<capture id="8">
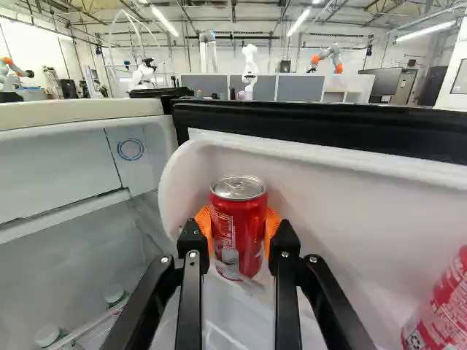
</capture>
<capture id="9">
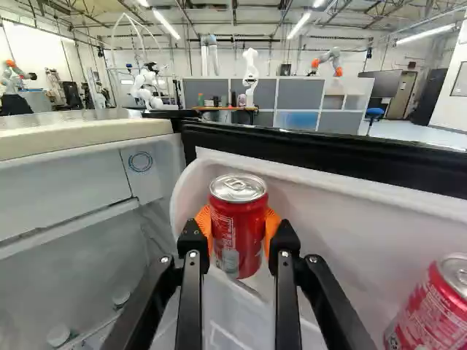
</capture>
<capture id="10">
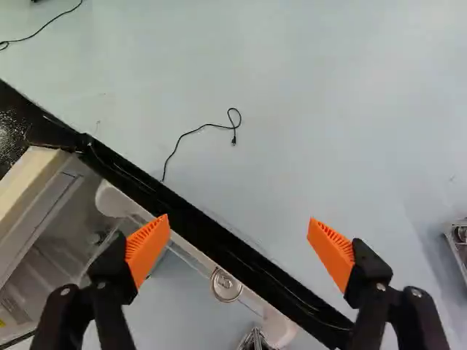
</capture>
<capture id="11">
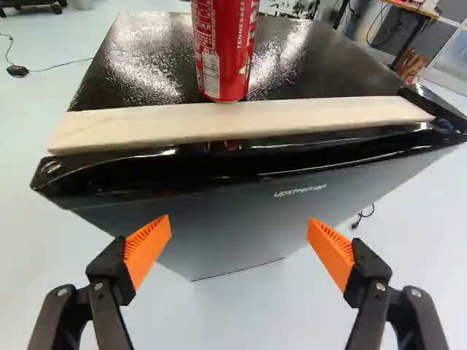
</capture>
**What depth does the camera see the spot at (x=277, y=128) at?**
About 0.18m.

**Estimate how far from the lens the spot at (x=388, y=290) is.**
Somewhere near 0.11m.

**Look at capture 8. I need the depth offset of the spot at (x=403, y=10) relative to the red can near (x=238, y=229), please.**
Roughly 5.96m.

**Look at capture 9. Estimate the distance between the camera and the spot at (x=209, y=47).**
3.32m.

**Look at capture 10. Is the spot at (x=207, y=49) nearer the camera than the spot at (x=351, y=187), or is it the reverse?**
The spot at (x=351, y=187), I think.

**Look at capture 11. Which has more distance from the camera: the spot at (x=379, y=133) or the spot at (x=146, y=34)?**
The spot at (x=146, y=34) is the farther one.

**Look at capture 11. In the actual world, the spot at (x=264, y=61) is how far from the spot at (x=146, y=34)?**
It comes to 0.22m.

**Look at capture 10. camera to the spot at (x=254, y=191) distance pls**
1.07m or so.

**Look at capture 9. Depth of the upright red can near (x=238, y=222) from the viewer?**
Estimated at 0.16m.

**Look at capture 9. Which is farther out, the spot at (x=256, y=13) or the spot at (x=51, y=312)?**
The more distant is the spot at (x=256, y=13).

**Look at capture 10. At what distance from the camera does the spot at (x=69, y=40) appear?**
It's roughly 1.47m from the lens.

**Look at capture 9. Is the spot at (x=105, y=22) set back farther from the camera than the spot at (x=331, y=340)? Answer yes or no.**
Yes.

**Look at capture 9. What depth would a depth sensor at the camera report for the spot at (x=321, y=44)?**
Close to 6.97m.

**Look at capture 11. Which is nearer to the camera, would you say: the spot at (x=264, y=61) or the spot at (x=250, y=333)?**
The spot at (x=264, y=61).

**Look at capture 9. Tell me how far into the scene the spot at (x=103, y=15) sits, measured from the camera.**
The camera is 6.25m from the spot at (x=103, y=15).

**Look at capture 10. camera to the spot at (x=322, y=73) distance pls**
Roughly 1.31m from the viewpoint.

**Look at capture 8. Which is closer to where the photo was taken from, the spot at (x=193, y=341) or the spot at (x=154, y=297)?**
The spot at (x=193, y=341) sits closer.

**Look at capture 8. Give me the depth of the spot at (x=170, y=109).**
About 0.23m from the camera.

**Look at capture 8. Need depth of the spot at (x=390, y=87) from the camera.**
The camera is 7.02m from the spot at (x=390, y=87).

